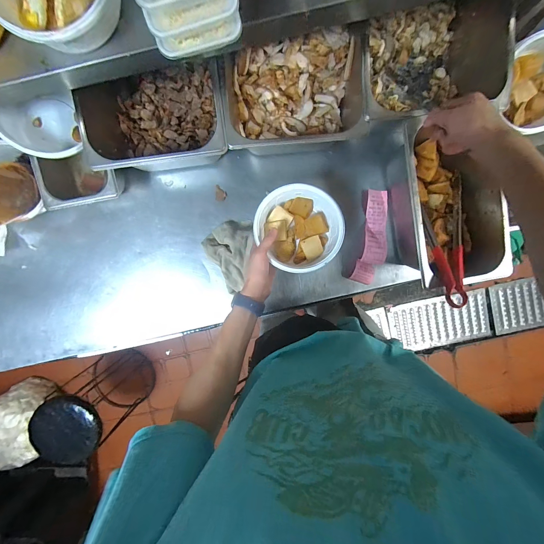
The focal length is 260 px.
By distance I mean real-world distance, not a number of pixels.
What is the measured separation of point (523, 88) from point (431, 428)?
27.52 inches

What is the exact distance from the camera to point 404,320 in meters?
1.502

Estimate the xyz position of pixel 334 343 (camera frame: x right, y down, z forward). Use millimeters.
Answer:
(107, 121, 434)

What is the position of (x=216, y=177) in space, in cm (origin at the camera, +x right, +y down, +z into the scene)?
(-13.3, -22.8, 61.7)

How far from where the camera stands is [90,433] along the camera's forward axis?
3.482 feet

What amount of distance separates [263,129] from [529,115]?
56.4 centimetres

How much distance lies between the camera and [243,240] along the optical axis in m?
0.583

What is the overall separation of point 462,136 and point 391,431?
15.33 inches

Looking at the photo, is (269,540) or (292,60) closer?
(269,540)

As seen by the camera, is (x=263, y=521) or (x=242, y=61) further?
(x=242, y=61)

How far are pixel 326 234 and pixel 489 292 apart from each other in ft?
4.753

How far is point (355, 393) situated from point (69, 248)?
2.354ft

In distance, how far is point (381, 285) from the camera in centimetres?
63.2

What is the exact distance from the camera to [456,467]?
19.0 cm

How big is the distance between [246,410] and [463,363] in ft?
6.498

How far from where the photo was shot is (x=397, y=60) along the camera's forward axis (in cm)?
56.7

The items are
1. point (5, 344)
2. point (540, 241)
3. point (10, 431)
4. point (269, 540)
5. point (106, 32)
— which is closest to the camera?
point (269, 540)

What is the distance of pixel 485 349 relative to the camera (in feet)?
5.230

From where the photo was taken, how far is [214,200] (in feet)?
2.061

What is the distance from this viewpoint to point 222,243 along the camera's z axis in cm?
59.7

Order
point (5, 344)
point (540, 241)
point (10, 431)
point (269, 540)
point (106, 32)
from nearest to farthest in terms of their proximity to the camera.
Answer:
point (269, 540)
point (540, 241)
point (106, 32)
point (5, 344)
point (10, 431)

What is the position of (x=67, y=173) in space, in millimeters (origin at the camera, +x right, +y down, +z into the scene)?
(-467, -226, 586)

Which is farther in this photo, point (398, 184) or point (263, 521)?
point (398, 184)
